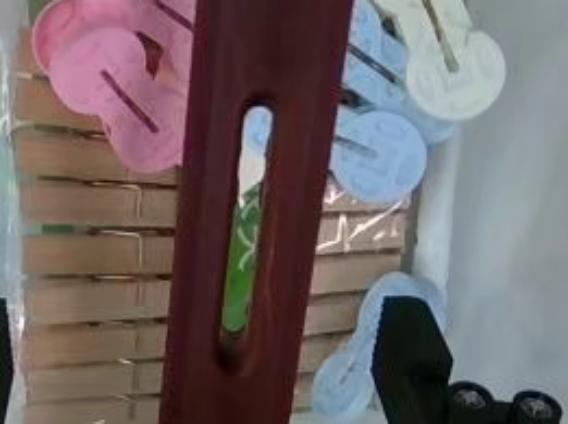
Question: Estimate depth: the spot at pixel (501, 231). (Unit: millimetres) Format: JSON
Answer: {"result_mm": 306}

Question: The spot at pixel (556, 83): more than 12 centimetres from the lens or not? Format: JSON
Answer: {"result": true}

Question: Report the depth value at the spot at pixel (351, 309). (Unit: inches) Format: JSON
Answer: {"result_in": 11.7}

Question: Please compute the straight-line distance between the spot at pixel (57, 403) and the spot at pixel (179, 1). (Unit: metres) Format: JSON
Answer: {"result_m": 0.135}

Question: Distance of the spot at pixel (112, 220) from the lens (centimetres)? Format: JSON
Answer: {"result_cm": 26.3}

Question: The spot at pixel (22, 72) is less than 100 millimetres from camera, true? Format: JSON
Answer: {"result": false}

